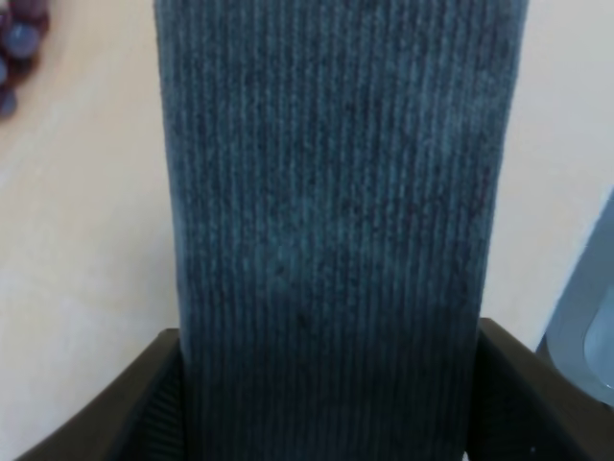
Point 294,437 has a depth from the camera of 4.3 inches.
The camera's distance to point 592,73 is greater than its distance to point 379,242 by 8.1 inches.
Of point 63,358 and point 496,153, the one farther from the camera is point 63,358.
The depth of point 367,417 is 4.3 inches.
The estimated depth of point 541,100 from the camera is 12.2 inches.
